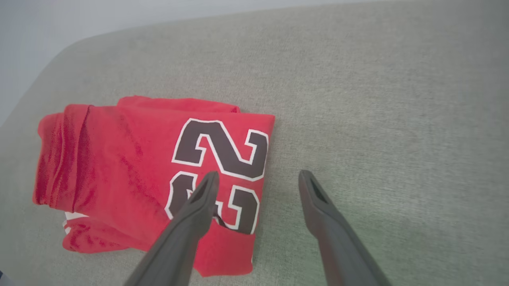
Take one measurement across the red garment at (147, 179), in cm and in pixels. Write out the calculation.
Real span ≈ 15.4 cm
Edge pixels: (137, 248), (160, 99)
Span in pixels = √((160 - 137)² + (248 - 99)²) = 151 px
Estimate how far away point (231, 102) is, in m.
0.23
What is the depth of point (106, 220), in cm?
17.1
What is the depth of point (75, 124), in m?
0.18
